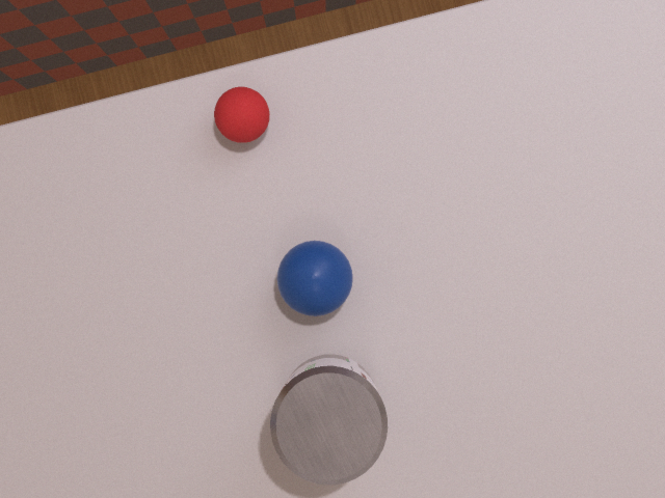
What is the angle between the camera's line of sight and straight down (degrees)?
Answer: 4
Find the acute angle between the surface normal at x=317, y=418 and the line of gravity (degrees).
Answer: 0
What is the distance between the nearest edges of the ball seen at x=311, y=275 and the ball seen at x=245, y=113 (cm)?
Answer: 8.9
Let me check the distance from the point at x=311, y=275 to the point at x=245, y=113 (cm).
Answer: 13.2
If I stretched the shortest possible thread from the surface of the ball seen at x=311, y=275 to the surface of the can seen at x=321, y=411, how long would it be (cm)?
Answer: 3.1
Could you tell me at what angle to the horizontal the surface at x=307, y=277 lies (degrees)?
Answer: 10
